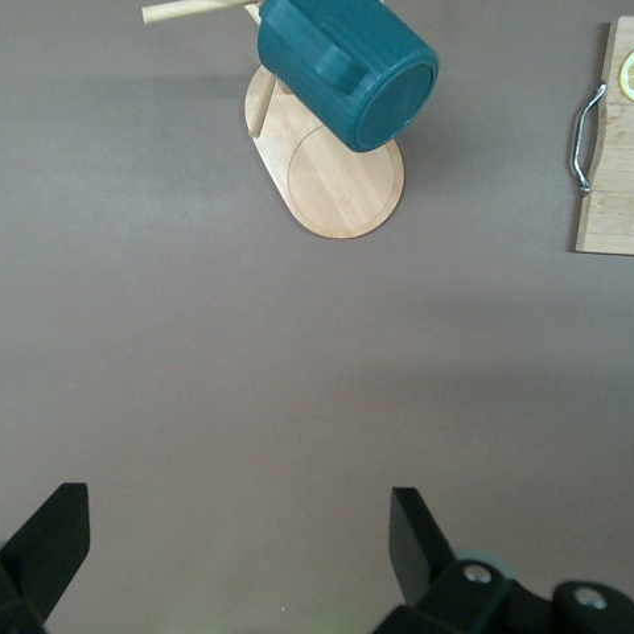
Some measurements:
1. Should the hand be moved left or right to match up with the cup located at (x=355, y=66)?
right
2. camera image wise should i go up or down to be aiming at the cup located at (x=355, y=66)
up
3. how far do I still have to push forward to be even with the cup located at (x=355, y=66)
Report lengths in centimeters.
14.8 cm
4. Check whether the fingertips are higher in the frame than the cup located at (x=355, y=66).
no
